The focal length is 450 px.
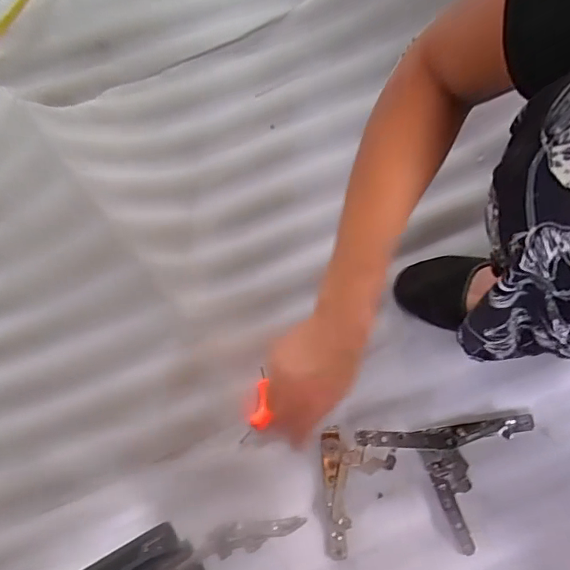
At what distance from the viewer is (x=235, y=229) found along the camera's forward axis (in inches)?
23.86

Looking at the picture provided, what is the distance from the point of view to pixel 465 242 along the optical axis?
0.653 m

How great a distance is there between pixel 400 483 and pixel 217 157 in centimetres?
47.6

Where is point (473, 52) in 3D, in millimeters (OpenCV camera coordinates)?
(126, -155, 373)

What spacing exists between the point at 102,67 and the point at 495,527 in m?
0.789

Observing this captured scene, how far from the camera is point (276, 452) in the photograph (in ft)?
1.636

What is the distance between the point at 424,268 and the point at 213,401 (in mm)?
310

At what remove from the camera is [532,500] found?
539 mm

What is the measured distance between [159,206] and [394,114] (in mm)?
291

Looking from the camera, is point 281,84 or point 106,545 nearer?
point 106,545

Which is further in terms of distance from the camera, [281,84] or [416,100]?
[281,84]

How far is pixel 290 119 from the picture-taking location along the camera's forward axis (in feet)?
2.245

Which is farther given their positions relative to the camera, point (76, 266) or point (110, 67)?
point (110, 67)

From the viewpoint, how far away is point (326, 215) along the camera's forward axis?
635mm

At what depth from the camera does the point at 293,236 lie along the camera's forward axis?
0.618 m

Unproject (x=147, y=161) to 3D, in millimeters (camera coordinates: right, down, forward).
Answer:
(-184, -156, 608)

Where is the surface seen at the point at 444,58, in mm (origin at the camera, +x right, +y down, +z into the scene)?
(111, -159, 387)

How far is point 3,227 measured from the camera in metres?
0.540

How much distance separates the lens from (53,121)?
54.6cm

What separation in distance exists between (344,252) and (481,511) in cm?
34.8

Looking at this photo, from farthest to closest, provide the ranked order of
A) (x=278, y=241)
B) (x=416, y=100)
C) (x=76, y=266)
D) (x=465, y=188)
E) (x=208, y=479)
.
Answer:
(x=465, y=188)
(x=278, y=241)
(x=76, y=266)
(x=208, y=479)
(x=416, y=100)

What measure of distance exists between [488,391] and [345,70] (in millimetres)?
483

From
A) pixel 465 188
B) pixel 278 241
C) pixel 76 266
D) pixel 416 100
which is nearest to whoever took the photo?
pixel 416 100
